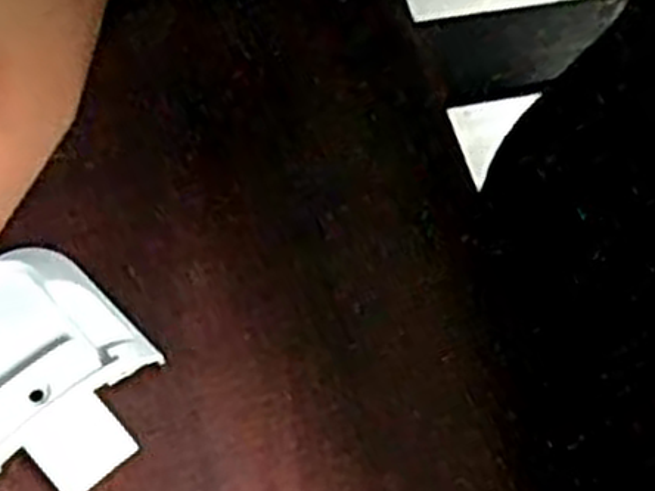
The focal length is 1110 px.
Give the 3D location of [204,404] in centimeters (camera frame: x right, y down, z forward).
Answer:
(-3.7, 4.8, 33.1)

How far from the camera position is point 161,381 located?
1.086 ft

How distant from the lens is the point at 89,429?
305mm

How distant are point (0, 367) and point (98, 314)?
32 mm

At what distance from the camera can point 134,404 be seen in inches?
12.82

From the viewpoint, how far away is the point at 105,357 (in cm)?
32.3

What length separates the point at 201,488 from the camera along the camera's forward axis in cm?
31.8

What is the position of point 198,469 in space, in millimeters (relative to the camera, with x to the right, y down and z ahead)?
(-38, 65, 320)

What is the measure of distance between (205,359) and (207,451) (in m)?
0.030

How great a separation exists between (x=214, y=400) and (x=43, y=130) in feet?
0.357

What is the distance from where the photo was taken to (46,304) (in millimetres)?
328

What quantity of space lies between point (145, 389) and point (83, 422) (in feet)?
0.090

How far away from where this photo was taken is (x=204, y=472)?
0.320 m

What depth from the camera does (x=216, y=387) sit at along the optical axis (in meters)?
0.335

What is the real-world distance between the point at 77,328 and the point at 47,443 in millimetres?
40

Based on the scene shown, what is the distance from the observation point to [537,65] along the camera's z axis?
0.563 metres

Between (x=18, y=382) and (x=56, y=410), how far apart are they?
16 mm

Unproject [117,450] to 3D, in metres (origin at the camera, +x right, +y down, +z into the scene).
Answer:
(-0.058, 0.057, 0.305)
